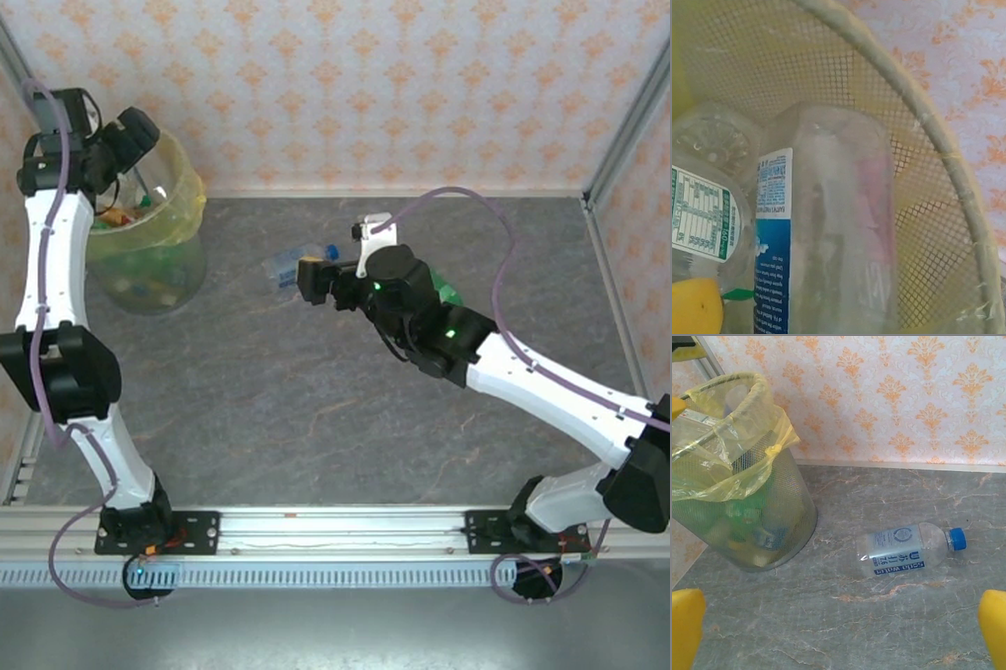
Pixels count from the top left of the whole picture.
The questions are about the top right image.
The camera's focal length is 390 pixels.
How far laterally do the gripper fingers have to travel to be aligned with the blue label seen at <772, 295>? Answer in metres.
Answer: Something like 0.048 m left.
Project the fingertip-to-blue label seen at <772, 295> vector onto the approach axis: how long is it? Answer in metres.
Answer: It's 0.043 m.
